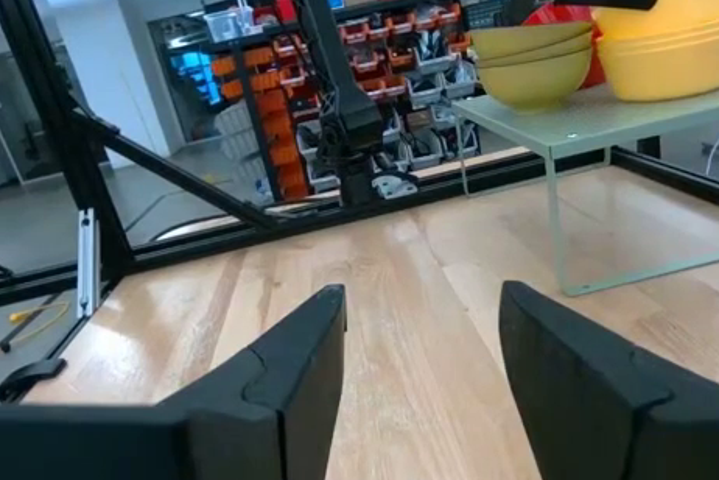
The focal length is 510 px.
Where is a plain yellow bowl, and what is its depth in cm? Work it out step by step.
Location: (534, 83)
Edges: (487, 91), (585, 74)
Apparent size = √((585 − 487)² + (91 − 74)²) = 99 px
Physical size ≈ 9.3 cm
Depth = focal length × physical size / apparent size = 510 × 9.3 / 99 = 47.9 cm
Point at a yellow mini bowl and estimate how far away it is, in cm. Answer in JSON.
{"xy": [579, 42], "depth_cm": 45.8}
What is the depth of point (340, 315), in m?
0.091
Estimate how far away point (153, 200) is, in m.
3.600
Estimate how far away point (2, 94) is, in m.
4.414
